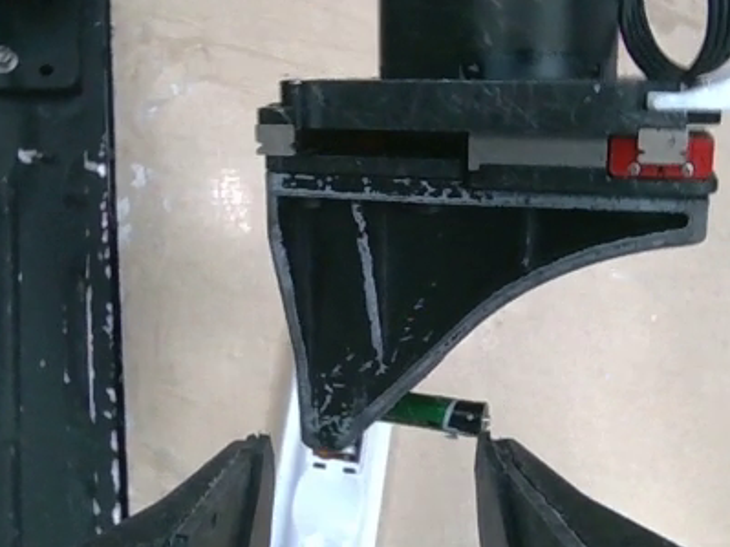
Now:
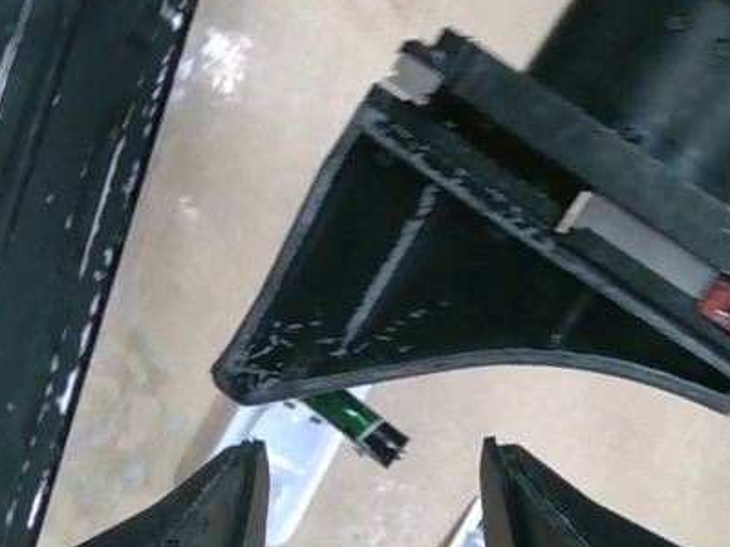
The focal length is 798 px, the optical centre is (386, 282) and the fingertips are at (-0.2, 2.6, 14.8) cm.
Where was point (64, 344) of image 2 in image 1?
[99, 486]
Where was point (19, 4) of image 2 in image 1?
out of view
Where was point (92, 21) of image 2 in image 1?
[29, 199]
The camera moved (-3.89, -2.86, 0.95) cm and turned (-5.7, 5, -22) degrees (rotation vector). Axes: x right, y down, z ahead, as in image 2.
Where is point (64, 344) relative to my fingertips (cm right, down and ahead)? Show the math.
Match in image 1: (99, 486)
Lens distortion: small
With the camera's turn undone = (99, 486) rotated by (5.7, -5, 22) degrees = (-19, 274)
Parallax in x = -19 - 64 = -83 px
Pixels from centre = -19 - 386 = -405 px
Depth = (focal length * move right - pixels from centre * move ahead) / parallax = (798 * (-3.89) - (-405) * 0.95) / (-83) = (-3104.22 - (-384.75)) / (-83) = -2719.47 / (-83) = 32.8 cm
Right of the camera = (x - centre x) * depth / focal length = (64 - 386) * 32.8 / 798 = -13.2 cm
Down from the camera = (y - centre y) * depth / focal length = (344 - 282) * 32.8 / 798 = 2.5 cm
Offset = (right, down, depth) - fingertips = (-13.2, 2.5, 32.8) - (-0.2, 2.6, 14.8) = (-13.0, -0.1, 18.0) cm
Between the fingers? no
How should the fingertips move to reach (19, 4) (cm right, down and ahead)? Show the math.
Match in image 1: out of view, so can't triangulate
Estimated depth ≈ 32.3 cm
Right of the camera ≈ -15.0 cm
Down from the camera ≈ -11.4 cm
Offset = (right, down, depth) - fingertips = (-15.0, -11.4, 32.3) - (-0.2, 2.6, 14.8) = (-14.8, -14.0, 17.5) cm
Between the fingers? no
